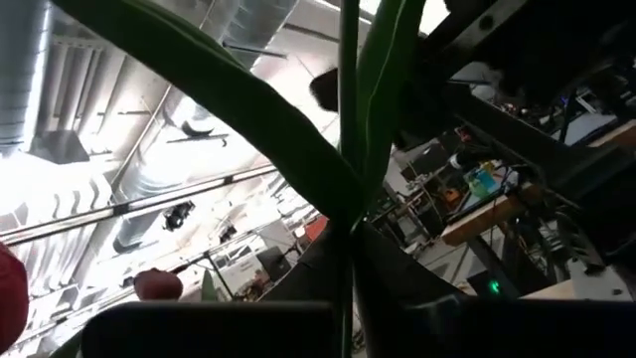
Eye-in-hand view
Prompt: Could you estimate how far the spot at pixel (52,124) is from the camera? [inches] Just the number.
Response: 93

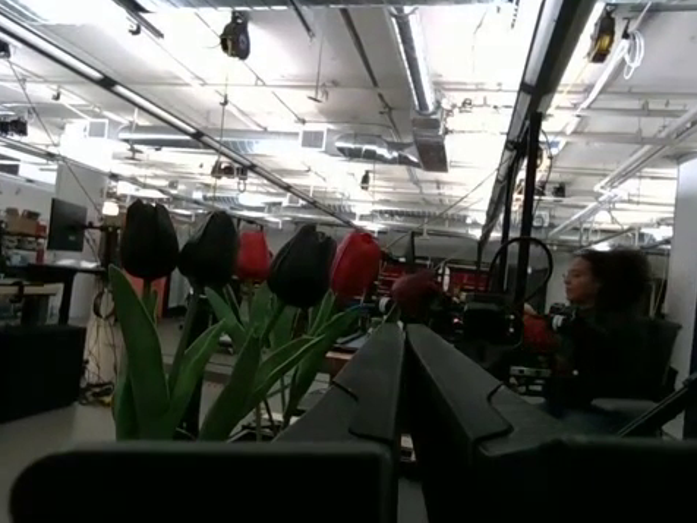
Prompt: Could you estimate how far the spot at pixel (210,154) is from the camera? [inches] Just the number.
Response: 214

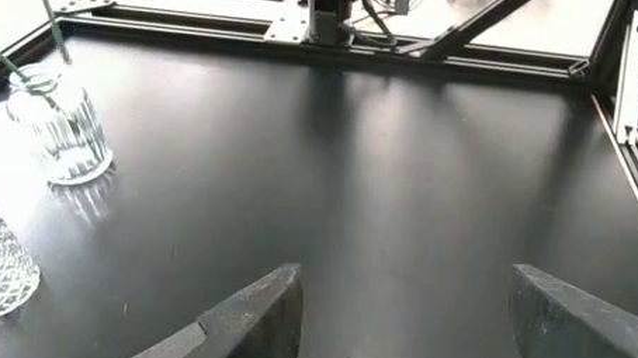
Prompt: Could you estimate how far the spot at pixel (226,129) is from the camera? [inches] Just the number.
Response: 20

